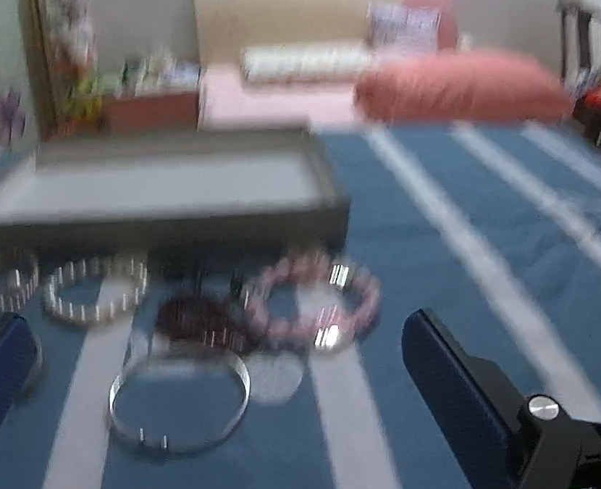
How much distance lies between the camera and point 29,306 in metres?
0.261

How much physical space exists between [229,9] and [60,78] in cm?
97.8

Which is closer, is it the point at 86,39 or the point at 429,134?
the point at 429,134

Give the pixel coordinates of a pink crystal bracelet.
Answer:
(320, 301)

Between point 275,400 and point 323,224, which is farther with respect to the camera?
point 323,224

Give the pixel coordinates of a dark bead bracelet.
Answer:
(197,320)

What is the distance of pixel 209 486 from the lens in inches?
6.84

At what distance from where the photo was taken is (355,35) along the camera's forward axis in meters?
2.222

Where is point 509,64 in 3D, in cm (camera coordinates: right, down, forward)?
(75.3, -58.6, 133.9)

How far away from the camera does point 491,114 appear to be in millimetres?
1277

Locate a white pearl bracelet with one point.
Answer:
(97, 291)

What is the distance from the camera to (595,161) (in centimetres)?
50.7

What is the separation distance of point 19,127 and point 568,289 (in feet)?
7.223

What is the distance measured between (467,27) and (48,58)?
2475 mm

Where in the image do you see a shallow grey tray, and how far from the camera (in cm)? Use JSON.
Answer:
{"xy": [150, 228], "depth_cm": 30.9}

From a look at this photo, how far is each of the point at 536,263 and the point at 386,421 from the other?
194mm

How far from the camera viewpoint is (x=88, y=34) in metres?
1.882

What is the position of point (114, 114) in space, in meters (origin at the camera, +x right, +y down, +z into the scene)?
(-0.893, -0.629, 1.962)

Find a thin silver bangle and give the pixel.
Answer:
(180,403)

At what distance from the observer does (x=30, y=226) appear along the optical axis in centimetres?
29.4

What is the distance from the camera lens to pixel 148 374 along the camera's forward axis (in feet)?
0.742

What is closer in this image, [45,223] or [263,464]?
[263,464]
